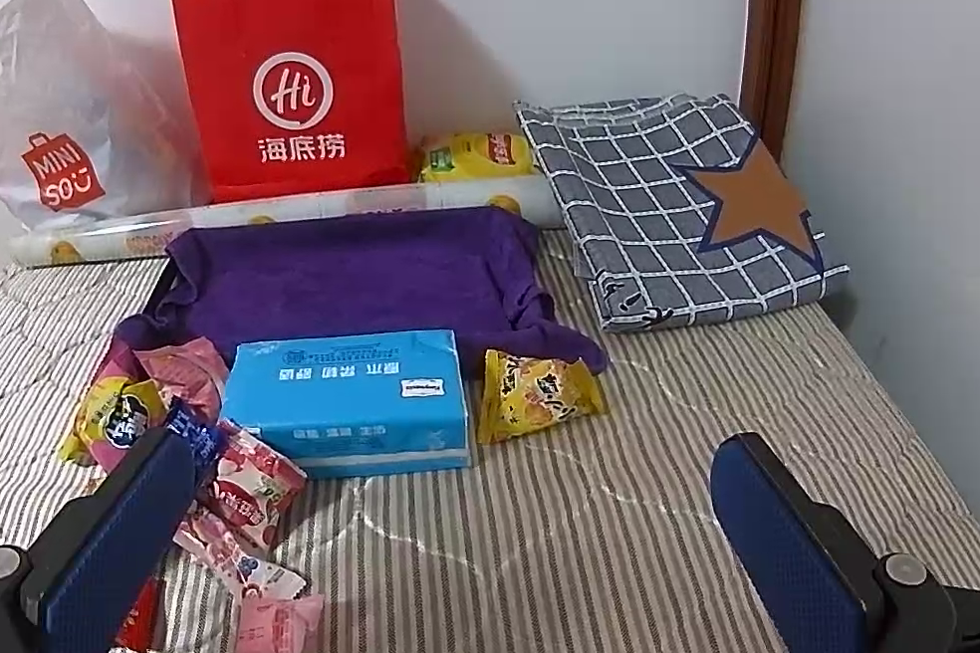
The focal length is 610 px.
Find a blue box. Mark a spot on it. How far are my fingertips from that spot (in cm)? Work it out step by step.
Where the fingertips would meet: pixel (457, 427), depth ≈ 12.9 cm
Blue box: pixel (349, 406), depth ≈ 36.1 cm
Forward = object depth − fingertip depth = 36.1 − 12.9 = 23.2 cm
Right of the fingertips ≈ -6.4 cm
Down from the fingertips ≈ 5.3 cm
Distance = √(forward² + right² + down²) = √(23.2² + (-6.4)² + 5.3²) = 24.6 cm
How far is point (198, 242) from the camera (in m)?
0.593
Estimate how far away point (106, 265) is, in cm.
62.0
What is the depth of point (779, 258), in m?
0.522
